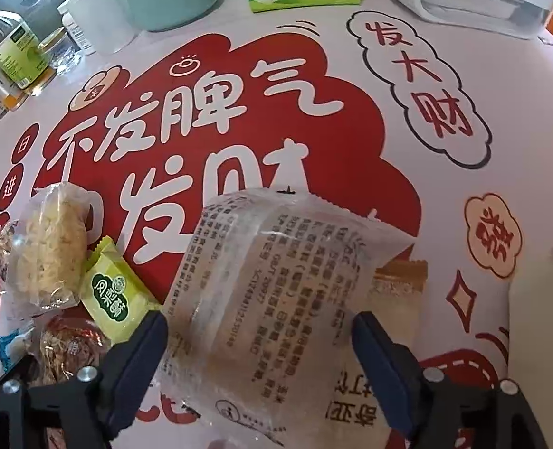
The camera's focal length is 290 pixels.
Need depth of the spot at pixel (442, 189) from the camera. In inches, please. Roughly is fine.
6 inches.
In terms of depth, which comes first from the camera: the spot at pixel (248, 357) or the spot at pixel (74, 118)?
Closer: the spot at pixel (248, 357)
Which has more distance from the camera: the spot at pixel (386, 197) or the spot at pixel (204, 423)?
The spot at pixel (386, 197) sits farther back.
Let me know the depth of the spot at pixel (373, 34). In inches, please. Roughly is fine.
It's about 9 inches away.
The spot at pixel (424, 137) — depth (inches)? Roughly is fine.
Maybe 7 inches.
